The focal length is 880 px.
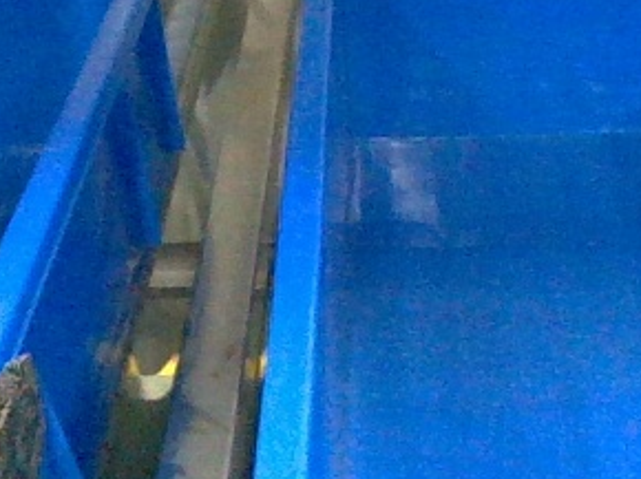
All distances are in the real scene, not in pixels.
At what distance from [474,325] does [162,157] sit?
0.24 m

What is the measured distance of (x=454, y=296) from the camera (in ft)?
1.84

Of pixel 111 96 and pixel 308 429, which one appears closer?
pixel 308 429

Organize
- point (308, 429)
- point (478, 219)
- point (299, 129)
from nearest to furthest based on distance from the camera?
point (308, 429)
point (299, 129)
point (478, 219)

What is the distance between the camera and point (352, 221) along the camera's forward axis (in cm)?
62.1

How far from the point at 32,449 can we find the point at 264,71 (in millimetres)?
656

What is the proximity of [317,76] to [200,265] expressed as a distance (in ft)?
0.56

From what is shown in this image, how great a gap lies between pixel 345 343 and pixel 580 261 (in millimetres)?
172

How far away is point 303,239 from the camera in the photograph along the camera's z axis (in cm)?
35.9

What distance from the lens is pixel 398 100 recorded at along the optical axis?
2.181 ft

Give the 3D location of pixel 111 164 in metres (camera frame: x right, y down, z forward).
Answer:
(-0.115, -0.042, 0.483)

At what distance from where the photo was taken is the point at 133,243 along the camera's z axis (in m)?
0.54

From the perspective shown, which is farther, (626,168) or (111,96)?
(626,168)

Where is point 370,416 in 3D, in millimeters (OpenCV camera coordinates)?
(27, 97, 488)

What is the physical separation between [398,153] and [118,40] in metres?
0.27

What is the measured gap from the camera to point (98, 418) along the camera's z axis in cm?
46.6

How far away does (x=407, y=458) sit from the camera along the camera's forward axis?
469 mm

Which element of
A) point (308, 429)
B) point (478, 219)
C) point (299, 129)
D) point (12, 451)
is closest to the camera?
point (12, 451)

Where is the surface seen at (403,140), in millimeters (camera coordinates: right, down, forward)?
(65, -78, 688)

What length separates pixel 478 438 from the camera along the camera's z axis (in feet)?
1.57

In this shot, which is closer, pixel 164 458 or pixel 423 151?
pixel 164 458

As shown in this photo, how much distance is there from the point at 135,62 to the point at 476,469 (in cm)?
30.9

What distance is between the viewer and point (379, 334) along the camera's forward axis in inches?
21.08
